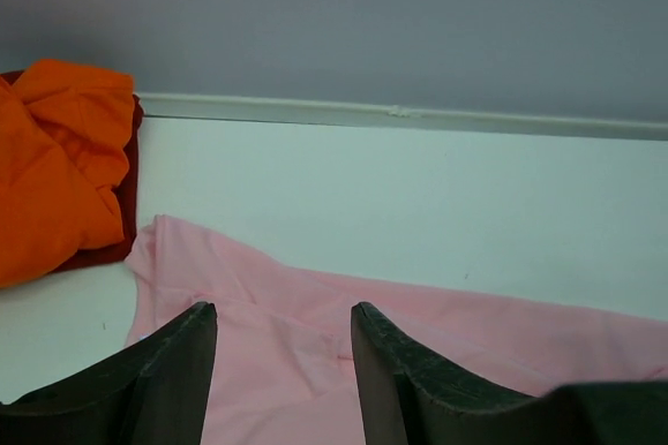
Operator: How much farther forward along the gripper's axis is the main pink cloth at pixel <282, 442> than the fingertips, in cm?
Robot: It's 4.0cm.
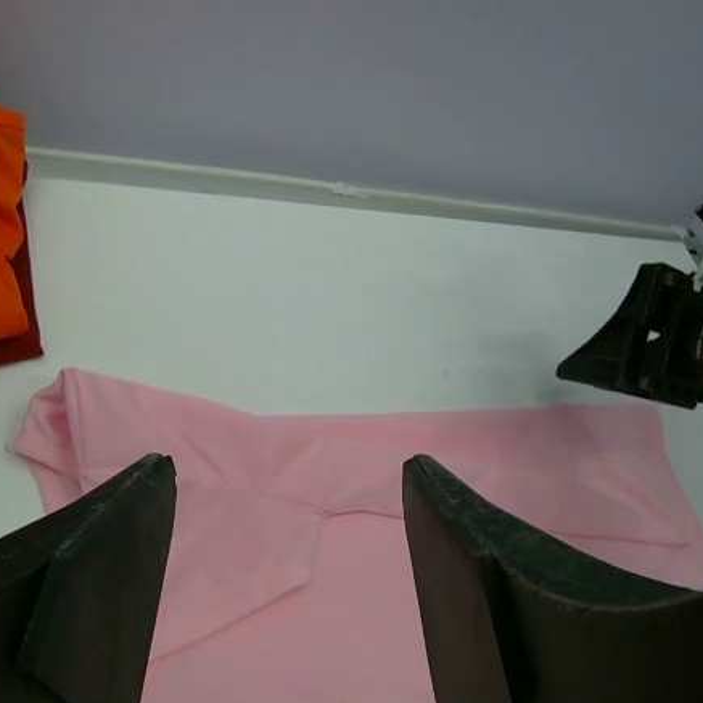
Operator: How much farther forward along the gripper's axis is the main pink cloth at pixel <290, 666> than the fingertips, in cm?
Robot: It's 3.7cm.
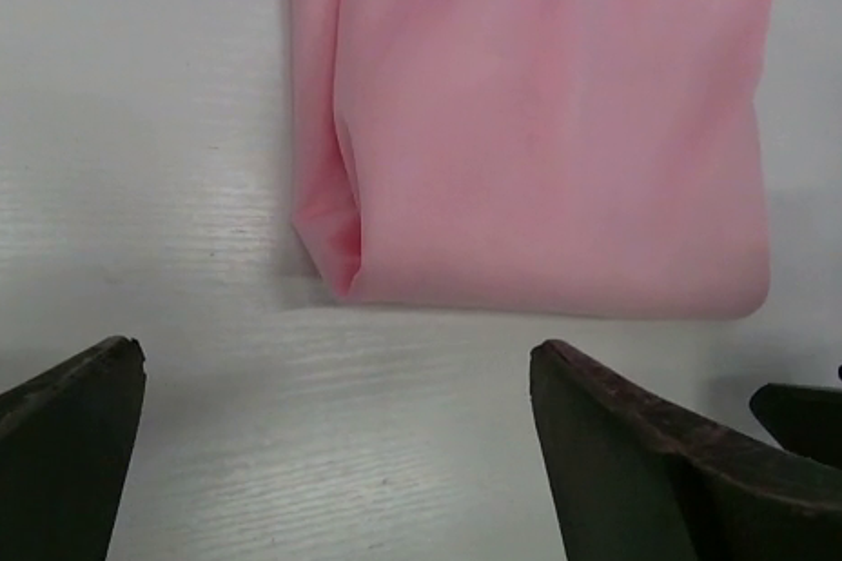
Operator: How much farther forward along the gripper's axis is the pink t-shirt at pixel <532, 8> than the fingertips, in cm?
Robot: It's 13.7cm.
